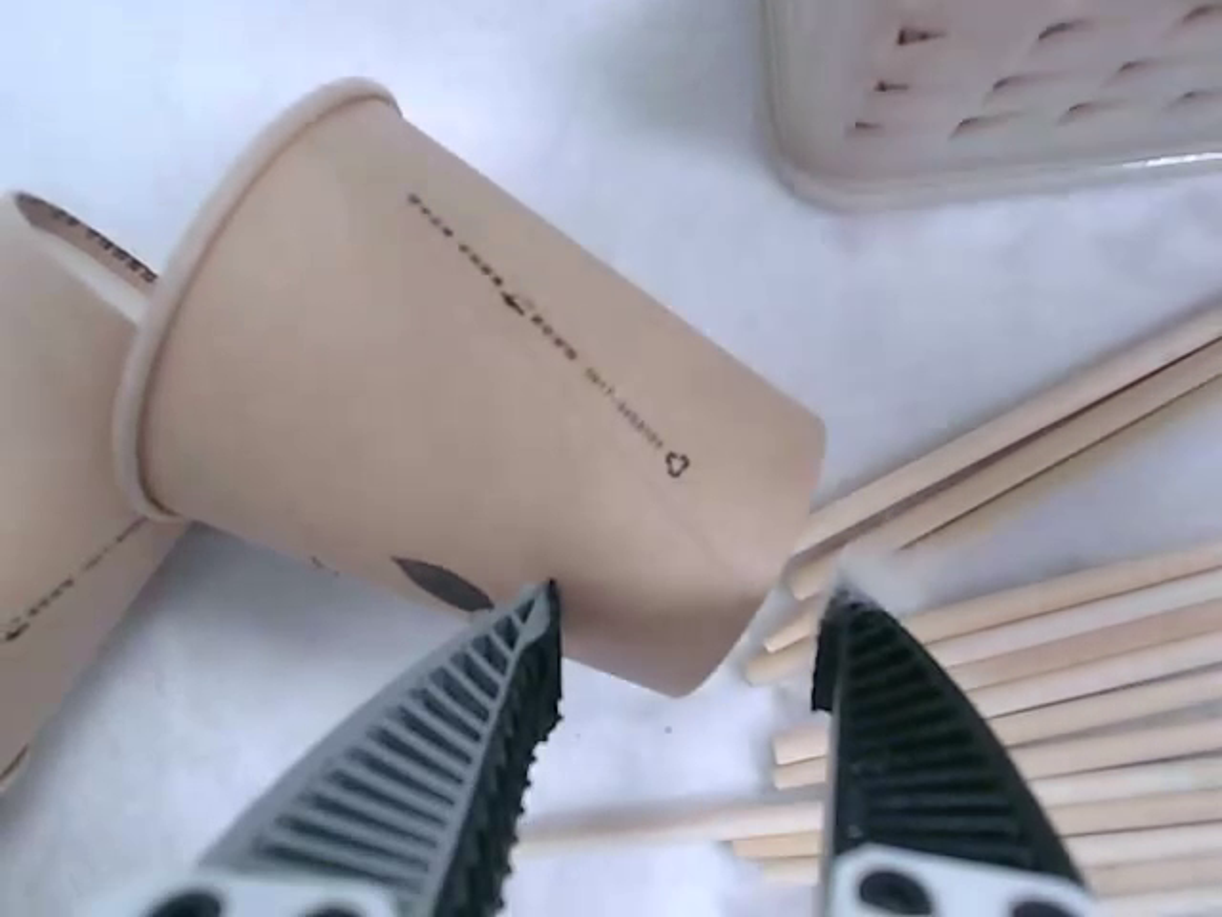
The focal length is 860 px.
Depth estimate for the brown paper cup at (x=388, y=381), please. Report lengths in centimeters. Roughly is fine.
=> 11cm
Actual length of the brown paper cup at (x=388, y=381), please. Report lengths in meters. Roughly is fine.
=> 0.09m
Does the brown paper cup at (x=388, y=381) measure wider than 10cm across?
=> No
